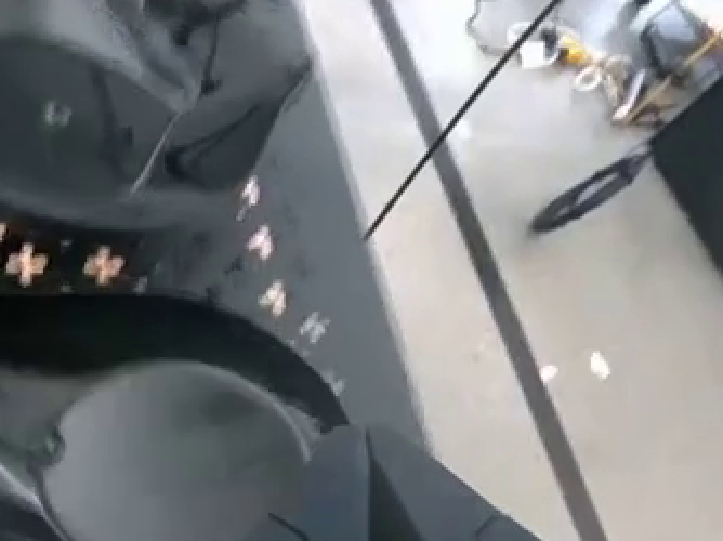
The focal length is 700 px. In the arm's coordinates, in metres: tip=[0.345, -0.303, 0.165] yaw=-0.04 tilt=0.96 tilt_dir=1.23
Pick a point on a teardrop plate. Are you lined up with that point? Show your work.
Teardrop plate: at (154, 462)
Where the gripper would land if it went straight down: (270, 526)
Error right in the image: about -0.025 m
Error up in the image: about 0.008 m
Image right, in the arm's axes = (cos(yaw), sin(yaw)) = (cos(-0.04), sin(-0.04)) = (0.999, -0.040)
Image up, in the arm's axes = (-sin(yaw), cos(yaw)) = (0.040, 0.999)
Move = error right * image right + error up * image up = -0.025 * (0.999, -0.040) + 0.008 * (0.040, 0.999) = (-0.025, 0.009) m
New position = tip + move = (0.345, -0.303) + (-0.025, 0.009) = (0.320, -0.294) m
Distance to move = sqrt((-0.025)^2 + 0.009^2) = 0.027 m
Lined up (within 0.02 m)? 0.027 >= 0.02, so no
